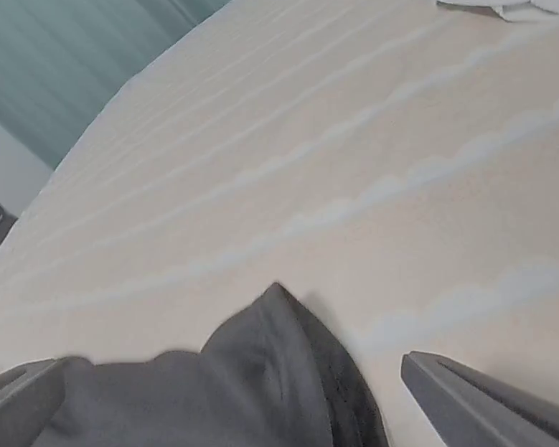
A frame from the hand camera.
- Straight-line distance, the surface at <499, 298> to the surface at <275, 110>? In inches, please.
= 10.5
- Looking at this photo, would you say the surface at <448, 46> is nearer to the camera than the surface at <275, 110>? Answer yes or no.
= yes
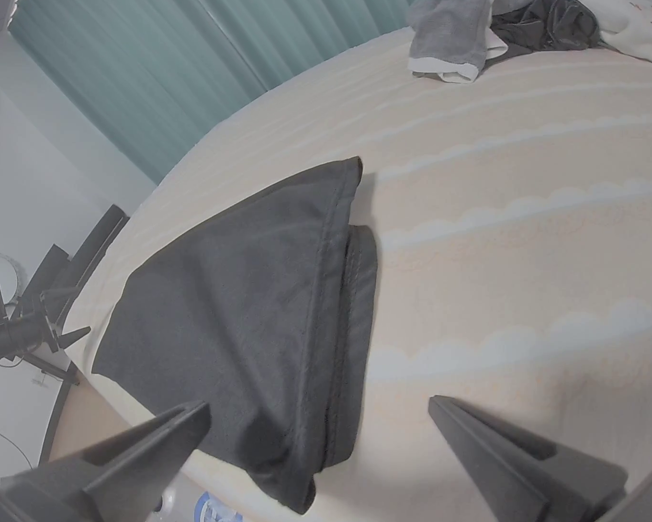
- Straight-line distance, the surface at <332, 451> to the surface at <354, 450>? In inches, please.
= 0.4
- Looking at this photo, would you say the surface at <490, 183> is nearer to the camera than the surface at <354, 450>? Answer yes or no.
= no
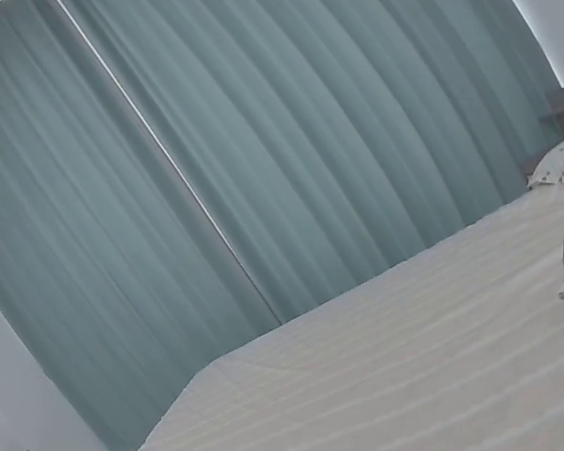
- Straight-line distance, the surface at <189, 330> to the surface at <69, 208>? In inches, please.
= 37.9
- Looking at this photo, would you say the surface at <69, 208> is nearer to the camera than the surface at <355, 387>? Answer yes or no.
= no
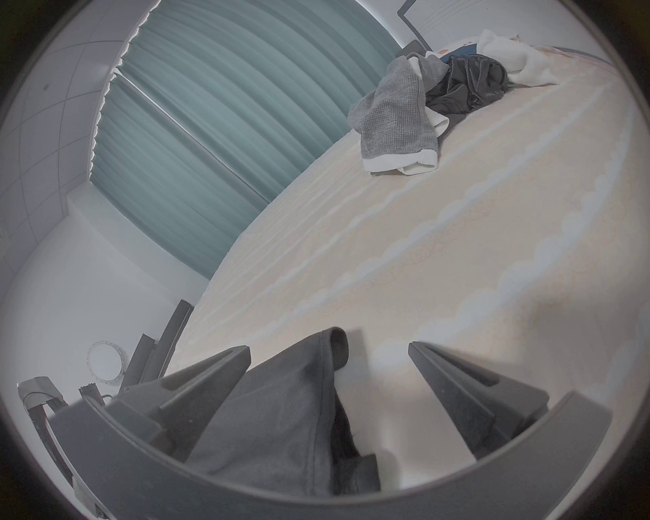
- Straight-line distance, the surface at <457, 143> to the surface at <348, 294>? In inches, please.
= 8.9
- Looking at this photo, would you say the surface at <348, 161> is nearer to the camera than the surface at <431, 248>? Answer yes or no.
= no
